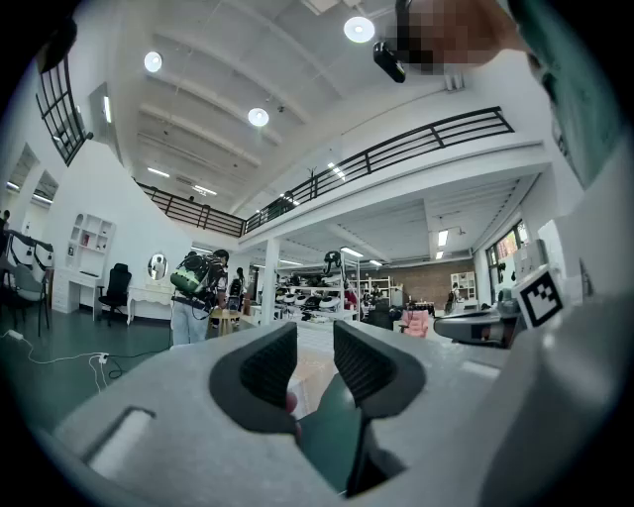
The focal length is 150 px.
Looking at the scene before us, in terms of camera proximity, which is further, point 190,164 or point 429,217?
point 190,164

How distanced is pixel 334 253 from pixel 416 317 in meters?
2.616

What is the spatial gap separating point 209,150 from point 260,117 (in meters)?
3.638

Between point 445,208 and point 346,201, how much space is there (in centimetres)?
200.3

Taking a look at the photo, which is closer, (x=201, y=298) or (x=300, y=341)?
(x=300, y=341)

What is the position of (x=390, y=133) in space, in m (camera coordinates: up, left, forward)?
(2.458, -1.524, 2.438)

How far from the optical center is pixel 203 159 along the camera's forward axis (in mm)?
4947

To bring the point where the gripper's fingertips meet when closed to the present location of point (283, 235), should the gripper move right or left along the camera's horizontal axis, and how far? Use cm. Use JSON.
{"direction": "left", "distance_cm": 82.0}

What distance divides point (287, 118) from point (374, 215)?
14.511 ft

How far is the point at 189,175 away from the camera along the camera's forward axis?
18.277 feet

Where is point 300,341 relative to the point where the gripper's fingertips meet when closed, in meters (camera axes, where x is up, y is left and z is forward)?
(-0.655, 0.139, 0.958)

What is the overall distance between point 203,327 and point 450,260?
799.7 centimetres

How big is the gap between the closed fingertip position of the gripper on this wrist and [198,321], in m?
1.734

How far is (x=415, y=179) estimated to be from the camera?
5.553ft

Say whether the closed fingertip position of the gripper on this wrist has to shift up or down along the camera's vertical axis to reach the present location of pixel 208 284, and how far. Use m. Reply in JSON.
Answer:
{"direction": "down", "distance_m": 0.283}

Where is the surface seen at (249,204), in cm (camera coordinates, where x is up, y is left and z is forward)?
(241.2, 350.3, 711.0)

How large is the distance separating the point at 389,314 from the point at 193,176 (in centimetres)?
940.4

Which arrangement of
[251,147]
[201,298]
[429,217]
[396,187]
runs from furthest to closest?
[251,147] > [429,217] > [396,187] > [201,298]

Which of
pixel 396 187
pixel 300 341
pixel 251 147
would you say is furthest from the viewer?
pixel 251 147

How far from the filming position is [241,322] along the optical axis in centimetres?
405.5

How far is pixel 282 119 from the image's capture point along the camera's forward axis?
13.147ft

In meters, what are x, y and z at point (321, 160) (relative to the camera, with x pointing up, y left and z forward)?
(3.286, -0.150, 4.936)

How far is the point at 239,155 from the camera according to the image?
5.110 m

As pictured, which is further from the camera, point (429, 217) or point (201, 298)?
point (429, 217)

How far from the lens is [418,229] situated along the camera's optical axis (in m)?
3.446

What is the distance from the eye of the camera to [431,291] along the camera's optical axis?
566.7 centimetres

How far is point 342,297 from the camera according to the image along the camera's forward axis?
2.224 m
